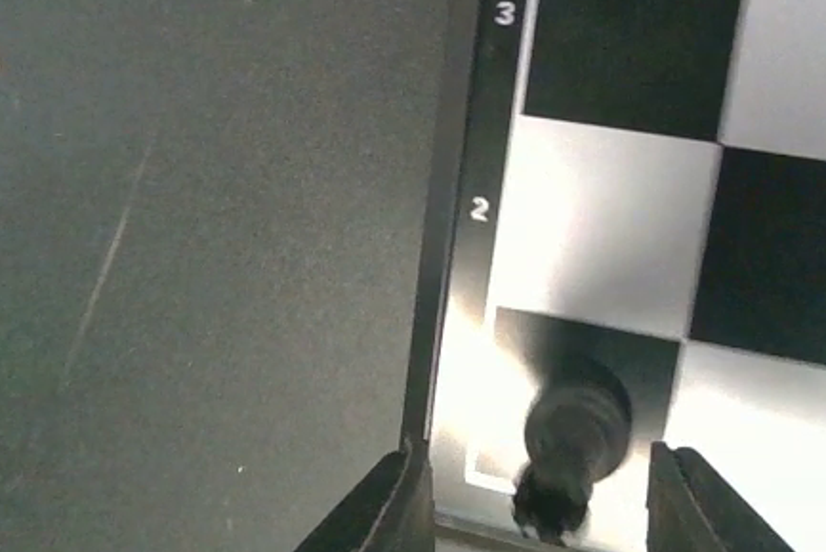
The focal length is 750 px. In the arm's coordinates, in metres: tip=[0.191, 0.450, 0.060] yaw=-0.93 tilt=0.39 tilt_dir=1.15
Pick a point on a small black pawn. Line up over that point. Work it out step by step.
Small black pawn: pixel (578, 424)
Spot straight below the gripper: (556, 450)
Offset right in the picture ≈ 0.002 m
Offset up in the picture ≈ -0.001 m
Picture right, in the arm's axes = (cos(yaw), sin(yaw)) = (cos(-0.93), sin(-0.93)) = (0.598, -0.802)
Picture up, in the arm's axes = (-sin(yaw), cos(yaw)) = (0.802, 0.598)
Move = offset right * picture right + offset up * picture up = 0.002 * (0.598, -0.802) + (-0.001) * (0.802, 0.598) = (0.000, -0.002) m
Target = tip + move = (0.191, 0.450) + (0.000, -0.002) = (0.191, 0.448) m
Length of the move = sqrt(0.000^2 + (-0.002)^2) = 0.002 m
Lined up to begin with (within 0.02 m)? 0.002 < 0.02, so yes
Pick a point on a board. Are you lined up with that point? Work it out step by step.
Board: pixel (796, 54)
Spot straight below the gripper: (556, 450)
Offset right in the picture ≈ 0.033 m
Offset up in the picture ≈ 0.056 m
Picture right, in the arm's axes = (cos(yaw), sin(yaw)) = (cos(-0.93), sin(-0.93)) = (0.598, -0.802)
Picture up, in the arm's axes = (-sin(yaw), cos(yaw)) = (0.802, 0.598)
Move = offset right * picture right + offset up * picture up = 0.033 * (0.598, -0.802) + 0.056 * (0.802, 0.598) = (0.065, 0.007) m
Target = tip + move = (0.191, 0.450) + (0.065, 0.007) = (0.256, 0.457) m
Length of the move = sqrt(0.065^2 + 0.007^2) = 0.065 m
Lined up (within 0.02 m)? 0.065 >= 0.02, so no
